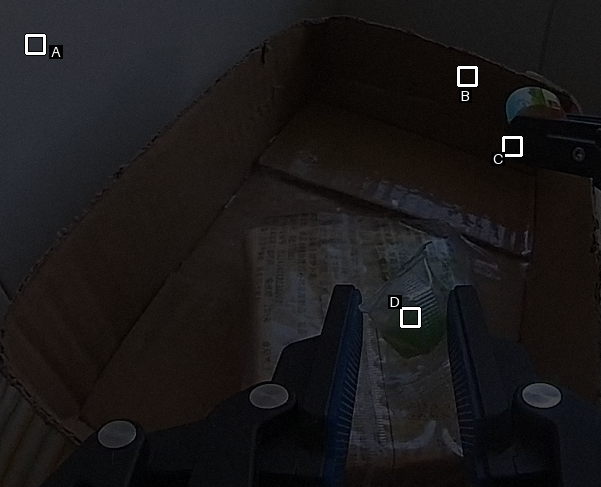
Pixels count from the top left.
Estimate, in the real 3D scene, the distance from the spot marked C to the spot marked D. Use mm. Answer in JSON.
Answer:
{"value_mm": 91}
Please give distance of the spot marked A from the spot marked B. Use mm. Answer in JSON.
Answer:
{"value_mm": 227}
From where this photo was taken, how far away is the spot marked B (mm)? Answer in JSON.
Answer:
{"value_mm": 268}
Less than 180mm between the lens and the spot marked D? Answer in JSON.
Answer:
{"value": true}
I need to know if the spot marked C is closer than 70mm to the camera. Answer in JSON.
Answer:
{"value": false}
